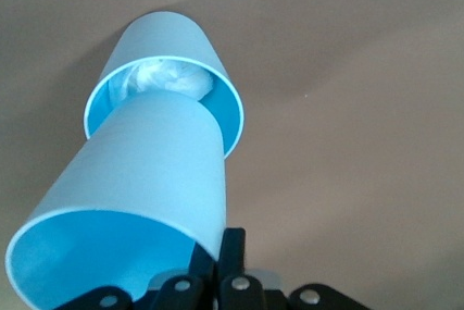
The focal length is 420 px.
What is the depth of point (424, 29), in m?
0.30
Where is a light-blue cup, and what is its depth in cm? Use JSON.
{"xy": [115, 196], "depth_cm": 12.9}
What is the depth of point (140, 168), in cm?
14.4
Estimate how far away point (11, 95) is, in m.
0.27
